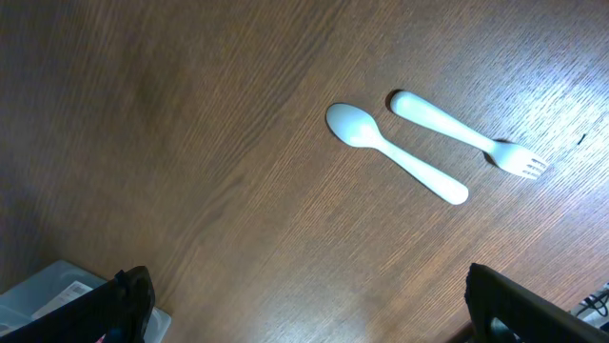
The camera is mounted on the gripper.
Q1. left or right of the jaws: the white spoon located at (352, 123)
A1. Right, judging by the image.

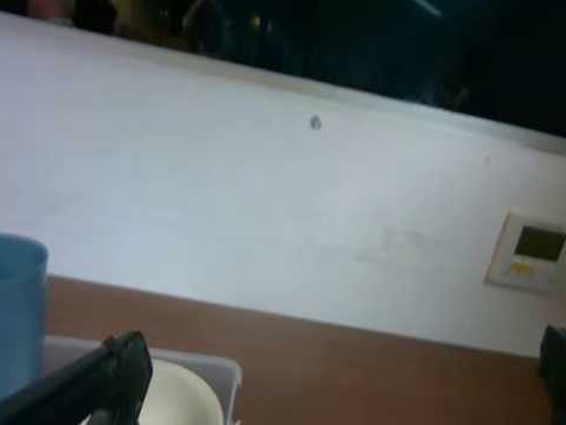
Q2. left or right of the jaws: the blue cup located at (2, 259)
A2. Left, judging by the image.

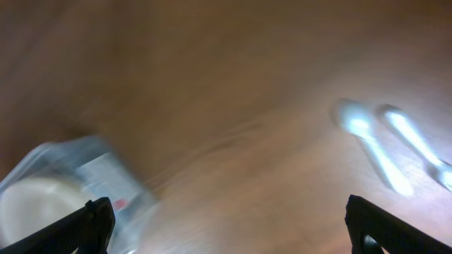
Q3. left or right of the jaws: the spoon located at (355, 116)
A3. Right, judging by the image.

